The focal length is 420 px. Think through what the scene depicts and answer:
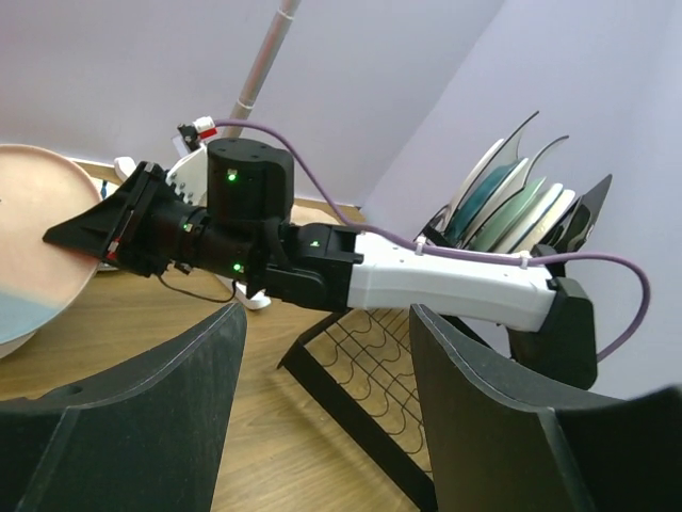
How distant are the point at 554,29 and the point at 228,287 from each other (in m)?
0.84

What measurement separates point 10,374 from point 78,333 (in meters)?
0.08

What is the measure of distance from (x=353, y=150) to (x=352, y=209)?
0.19m

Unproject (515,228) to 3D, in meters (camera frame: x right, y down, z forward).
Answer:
(0.240, -0.045, 0.584)

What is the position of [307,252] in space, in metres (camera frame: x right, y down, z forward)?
(-0.031, -0.008, 0.359)

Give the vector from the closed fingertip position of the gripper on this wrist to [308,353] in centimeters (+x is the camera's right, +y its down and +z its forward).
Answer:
(-4.0, 10.3, 40.1)

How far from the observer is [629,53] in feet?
2.56

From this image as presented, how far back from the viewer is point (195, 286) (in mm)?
633

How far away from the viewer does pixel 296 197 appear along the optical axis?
1036 mm

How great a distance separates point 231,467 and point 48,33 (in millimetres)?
618

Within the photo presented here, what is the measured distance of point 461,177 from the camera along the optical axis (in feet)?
3.31

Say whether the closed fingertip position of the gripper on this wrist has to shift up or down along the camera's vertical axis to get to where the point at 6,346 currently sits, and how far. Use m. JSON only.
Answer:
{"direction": "down", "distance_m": 0.062}

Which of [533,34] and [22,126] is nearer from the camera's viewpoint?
[22,126]

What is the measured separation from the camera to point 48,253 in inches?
15.48

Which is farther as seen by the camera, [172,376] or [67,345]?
[67,345]

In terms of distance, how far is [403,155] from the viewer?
3.686 feet

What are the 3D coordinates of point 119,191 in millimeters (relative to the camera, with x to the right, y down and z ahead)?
(-210, -65, 389)

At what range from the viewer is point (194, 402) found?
3.91 inches

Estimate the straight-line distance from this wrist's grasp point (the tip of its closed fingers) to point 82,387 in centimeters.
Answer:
8.4

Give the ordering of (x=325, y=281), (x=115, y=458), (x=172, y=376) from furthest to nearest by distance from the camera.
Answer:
(x=325, y=281)
(x=172, y=376)
(x=115, y=458)

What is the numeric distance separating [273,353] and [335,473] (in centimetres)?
18.6

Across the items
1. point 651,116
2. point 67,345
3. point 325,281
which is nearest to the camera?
point 325,281

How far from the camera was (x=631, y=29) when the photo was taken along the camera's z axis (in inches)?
30.59

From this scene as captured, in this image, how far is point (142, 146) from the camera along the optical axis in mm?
750

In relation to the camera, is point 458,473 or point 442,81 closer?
point 458,473

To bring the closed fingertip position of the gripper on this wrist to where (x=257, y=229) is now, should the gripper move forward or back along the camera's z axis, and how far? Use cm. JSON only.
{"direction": "forward", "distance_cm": 20.9}

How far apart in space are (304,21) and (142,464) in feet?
2.64
